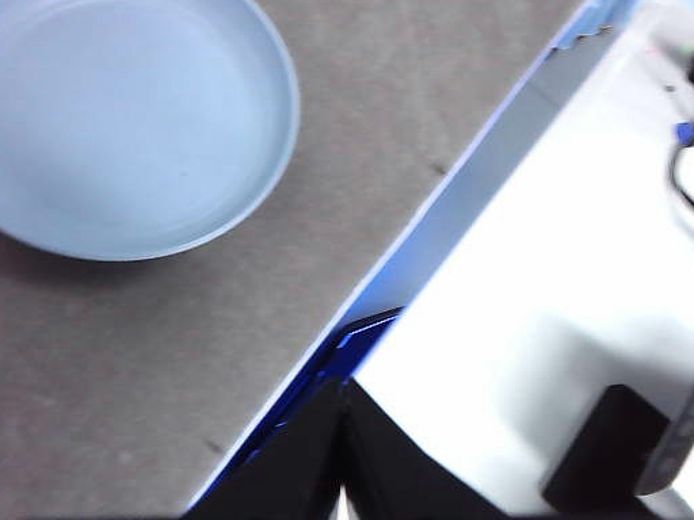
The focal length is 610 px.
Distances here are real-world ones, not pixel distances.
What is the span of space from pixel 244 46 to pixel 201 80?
0.036 m

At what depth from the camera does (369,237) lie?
379 millimetres

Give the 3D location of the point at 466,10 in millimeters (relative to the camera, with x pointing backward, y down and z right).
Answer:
(-442, -177, 85)

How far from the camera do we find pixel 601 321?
407mm

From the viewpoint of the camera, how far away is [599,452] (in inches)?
14.67

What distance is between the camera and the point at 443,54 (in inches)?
16.84

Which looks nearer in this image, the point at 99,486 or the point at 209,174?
the point at 99,486

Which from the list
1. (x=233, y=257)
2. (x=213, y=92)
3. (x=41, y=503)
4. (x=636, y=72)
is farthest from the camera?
(x=636, y=72)

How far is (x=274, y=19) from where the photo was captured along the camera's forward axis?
16.05 inches

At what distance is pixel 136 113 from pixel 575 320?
11.96 inches

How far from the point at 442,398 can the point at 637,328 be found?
0.481 feet

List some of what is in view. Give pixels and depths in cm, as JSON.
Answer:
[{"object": "black box", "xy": [602, 451], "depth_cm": 37.3}, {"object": "plate", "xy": [107, 99], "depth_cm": 36.5}]

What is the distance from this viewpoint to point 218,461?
32.7 centimetres

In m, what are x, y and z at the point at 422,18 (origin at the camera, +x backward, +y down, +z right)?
(-0.432, -0.168, 0.052)

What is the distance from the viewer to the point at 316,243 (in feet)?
1.217

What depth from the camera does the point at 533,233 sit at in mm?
412

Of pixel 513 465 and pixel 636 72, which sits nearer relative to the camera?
pixel 513 465

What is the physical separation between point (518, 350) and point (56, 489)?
0.273 meters
